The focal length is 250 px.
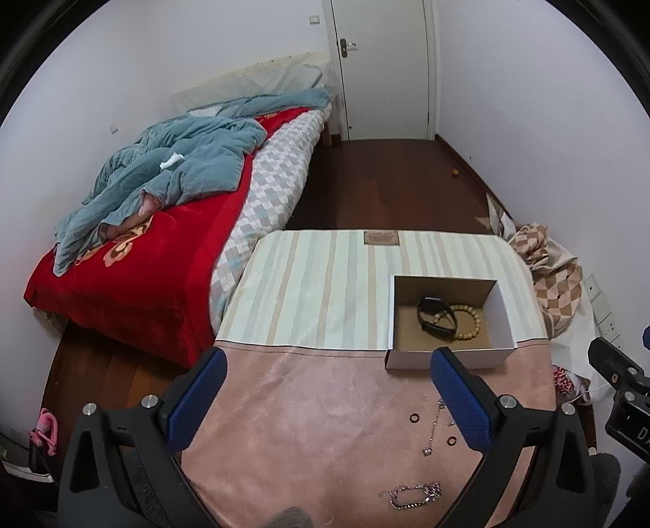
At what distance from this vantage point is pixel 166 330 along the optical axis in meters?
0.503

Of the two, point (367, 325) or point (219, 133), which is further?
point (219, 133)

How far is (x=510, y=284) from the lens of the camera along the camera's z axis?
395mm

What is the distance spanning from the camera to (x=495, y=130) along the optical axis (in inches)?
41.17

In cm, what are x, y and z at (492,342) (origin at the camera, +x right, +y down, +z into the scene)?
(26.3, 10.6, 32.3)

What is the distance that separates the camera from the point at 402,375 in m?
0.326

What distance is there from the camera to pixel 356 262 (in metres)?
0.480

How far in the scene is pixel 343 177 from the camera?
165.7cm

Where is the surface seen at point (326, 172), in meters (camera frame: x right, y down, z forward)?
(-0.009, -0.767, 1.735)

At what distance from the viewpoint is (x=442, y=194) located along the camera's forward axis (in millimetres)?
1411

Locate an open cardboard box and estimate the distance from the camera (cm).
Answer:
[414, 359], 29.7 cm

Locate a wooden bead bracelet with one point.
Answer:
[467, 322]

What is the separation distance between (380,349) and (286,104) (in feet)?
5.829

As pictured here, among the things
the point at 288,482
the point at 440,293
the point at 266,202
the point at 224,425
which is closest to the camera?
the point at 288,482

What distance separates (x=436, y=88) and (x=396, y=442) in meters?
2.565

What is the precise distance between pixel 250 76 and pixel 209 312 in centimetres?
219.3

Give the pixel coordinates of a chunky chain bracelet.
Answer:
[412, 493]

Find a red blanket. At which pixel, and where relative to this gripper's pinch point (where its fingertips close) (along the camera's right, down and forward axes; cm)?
(133, 260), offset (-49.8, -7.5, 36.8)

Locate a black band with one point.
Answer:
(435, 318)

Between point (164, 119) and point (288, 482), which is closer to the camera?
point (288, 482)

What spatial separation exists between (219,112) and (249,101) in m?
0.296

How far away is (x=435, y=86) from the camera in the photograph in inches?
64.61
